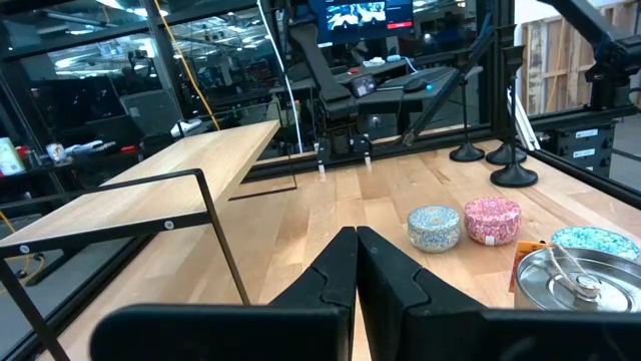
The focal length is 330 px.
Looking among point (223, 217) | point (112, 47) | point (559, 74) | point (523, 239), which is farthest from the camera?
point (559, 74)

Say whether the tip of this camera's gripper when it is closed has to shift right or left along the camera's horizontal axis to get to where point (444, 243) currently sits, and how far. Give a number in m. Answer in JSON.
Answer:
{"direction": "right", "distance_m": 0.132}

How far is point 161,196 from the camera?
1.050 feet

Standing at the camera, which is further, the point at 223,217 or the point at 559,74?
the point at 559,74

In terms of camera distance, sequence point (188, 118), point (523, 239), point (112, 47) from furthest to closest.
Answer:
point (112, 47), point (188, 118), point (523, 239)

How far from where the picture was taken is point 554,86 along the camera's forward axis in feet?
10.65

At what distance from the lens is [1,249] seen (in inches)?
10.75

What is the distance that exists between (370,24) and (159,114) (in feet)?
5.45

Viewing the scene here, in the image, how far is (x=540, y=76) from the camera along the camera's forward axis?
3262 millimetres

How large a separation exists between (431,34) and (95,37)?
9.444 feet

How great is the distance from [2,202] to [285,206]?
2375mm

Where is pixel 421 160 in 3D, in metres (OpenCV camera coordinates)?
(0.210, -0.049, 0.698)

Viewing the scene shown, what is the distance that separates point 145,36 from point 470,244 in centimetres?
333.1

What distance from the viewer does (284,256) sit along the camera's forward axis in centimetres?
45.1

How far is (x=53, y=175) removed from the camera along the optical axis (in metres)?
1.93

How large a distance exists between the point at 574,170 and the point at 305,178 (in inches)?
19.48

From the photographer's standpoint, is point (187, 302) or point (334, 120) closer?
point (187, 302)

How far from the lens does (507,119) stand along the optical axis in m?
0.72

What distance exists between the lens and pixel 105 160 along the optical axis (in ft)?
6.33

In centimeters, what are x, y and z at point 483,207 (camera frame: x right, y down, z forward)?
(19.9, 2.9, 40.3)

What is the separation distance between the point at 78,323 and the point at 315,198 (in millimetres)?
394

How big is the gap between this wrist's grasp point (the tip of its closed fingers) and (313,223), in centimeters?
42.3

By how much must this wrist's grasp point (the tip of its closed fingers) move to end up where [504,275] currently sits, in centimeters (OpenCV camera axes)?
(17.9, 7.6, 22.6)

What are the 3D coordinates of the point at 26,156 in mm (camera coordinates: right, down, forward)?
(-1847, -168, 1995)

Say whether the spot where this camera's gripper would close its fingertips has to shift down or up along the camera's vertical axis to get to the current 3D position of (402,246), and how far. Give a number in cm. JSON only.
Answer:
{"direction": "down", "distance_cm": 6.2}

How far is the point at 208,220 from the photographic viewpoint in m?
0.27

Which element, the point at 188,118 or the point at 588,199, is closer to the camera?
the point at 588,199
